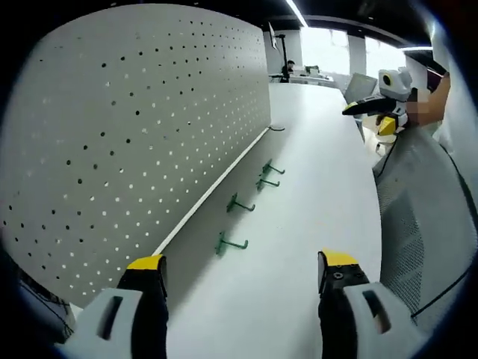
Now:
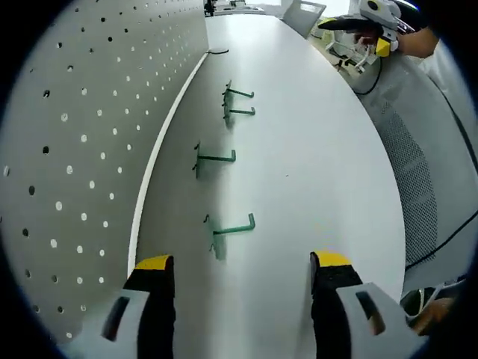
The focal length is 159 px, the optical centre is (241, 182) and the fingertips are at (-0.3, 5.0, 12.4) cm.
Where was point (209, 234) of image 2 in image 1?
[219, 240]
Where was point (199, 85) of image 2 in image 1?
[253, 155]
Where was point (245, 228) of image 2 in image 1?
[240, 246]
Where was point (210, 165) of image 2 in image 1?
[237, 208]
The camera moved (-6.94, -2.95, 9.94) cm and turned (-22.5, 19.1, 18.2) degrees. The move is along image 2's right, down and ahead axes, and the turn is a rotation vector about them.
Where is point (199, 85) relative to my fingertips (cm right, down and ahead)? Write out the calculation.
Match in image 1: (253, 155)
Lens distortion: too large to triangulate
Depth by eye ≈ 24.1 cm
Right of the camera ≈ -7.5 cm
Down from the camera ≈ -17.6 cm
Offset = (right, down, depth) - fingertips = (-7.5, -17.6, 24.1) - (-0.3, 5.0, 12.4) = (-7.2, -22.6, 11.7) cm
Between the fingers? no
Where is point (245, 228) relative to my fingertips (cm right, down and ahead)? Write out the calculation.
Match in image 1: (240, 246)
Lens distortion: small
With the camera's turn undone = (240, 246) rotated by (22.5, -19.1, -18.2) degrees = (197, 188)
Shift in x = 197 - 245 = -48 px
Pixels from centre = 197 - 241 = -44 px
Depth = (focal length · move right - pixels from centre · move ahead) / shift = (159 · (-6.94) - (-44) · 9.94) / (-48) = (-1103.46 - (-437.36)) / (-48) = -666.1 / (-48) = 13.9 cm
Right of the camera = (x - centre x) · depth / focal length = (245 - 241) · 13.9 / 159 = 0.3 cm
Down from the camera = (y - centre y) · depth / focal length = (228 - 182) · 13.9 / 159 = 4.0 cm
Offset = (right, down, depth) - fingertips = (0.3, 4.0, 13.9) - (-0.3, 5.0, 12.4) = (0.6, -1.0, 1.5) cm
Between the fingers? maybe
